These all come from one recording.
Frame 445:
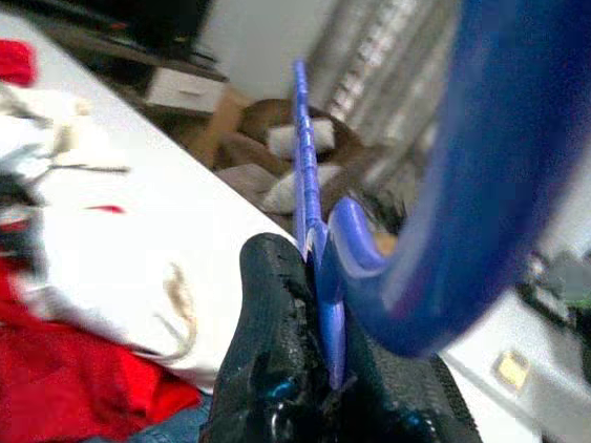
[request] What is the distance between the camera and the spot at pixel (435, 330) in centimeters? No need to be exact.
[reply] About 7 cm.
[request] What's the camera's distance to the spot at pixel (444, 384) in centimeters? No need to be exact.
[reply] 7 cm.
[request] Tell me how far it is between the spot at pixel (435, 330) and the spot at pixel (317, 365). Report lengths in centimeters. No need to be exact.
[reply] Straight line: 2 cm.
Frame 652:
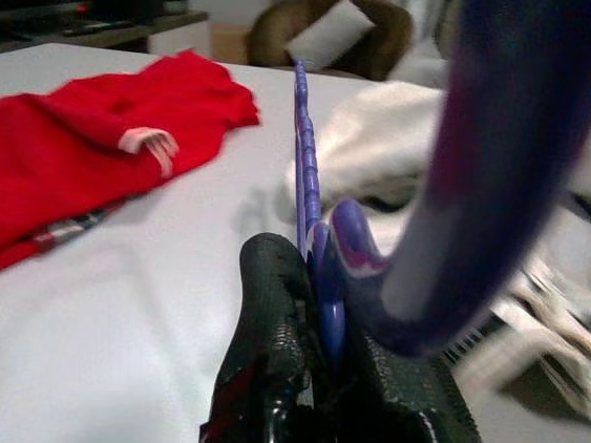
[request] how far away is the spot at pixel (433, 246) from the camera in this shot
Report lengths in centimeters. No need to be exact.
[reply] The spot at pixel (433, 246) sits about 7 cm away.
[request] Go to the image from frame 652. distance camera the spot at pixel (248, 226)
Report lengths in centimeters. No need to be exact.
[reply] I'd estimate 31 cm.
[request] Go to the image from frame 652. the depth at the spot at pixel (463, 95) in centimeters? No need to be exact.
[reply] Roughly 6 cm.
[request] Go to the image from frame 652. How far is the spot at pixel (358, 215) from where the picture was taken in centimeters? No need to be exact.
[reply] It's roughly 8 cm from the lens.
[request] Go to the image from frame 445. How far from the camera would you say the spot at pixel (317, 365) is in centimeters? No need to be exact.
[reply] That's 6 cm.
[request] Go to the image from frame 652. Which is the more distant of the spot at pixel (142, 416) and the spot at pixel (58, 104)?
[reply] the spot at pixel (58, 104)
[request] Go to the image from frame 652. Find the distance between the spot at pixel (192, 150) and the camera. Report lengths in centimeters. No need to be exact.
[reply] It's 38 cm away.
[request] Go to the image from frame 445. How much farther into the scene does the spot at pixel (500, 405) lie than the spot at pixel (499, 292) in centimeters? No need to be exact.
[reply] That's about 65 cm.
